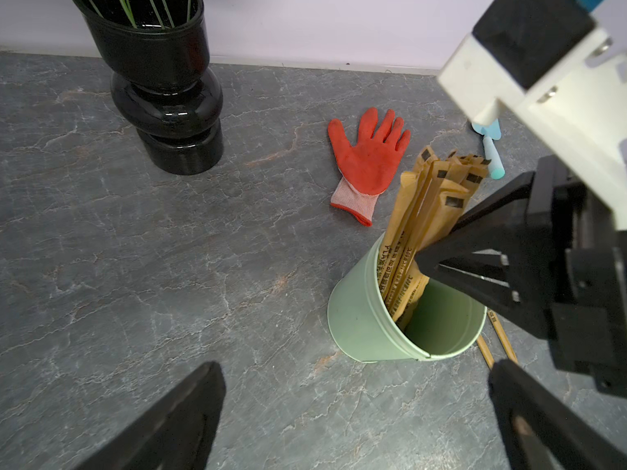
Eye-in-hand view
Prompt: Nudging the vase so it sits further from the image's vertical centre line means moving it which way, left or right?
Response: left

Prompt: If the picture were mirrored top-to-bottom, would the vase then sit nearer the bottom edge than the red work glove?
Response: yes

Prompt: If a cord tied at the lens exactly reached the red work glove, would it be too short for the vase?
Response: no

Prompt: Suppose someone insists the red work glove is not farther from the camera than the vase. Are they wrong or right?
Response: wrong

Prompt: To drag the red work glove away from the vase, should I pull it rightward in the picture?
Response: yes

